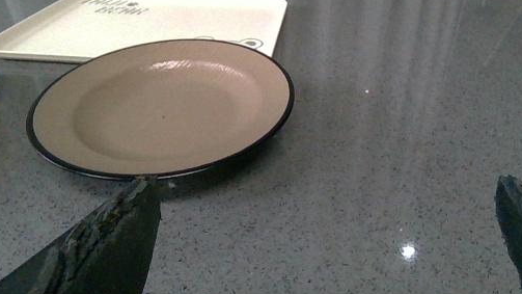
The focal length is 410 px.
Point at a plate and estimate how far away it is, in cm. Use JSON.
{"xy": [164, 109], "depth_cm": 39.9}
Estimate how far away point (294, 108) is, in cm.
43.5
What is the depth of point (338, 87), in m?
0.475
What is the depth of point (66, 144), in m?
0.311
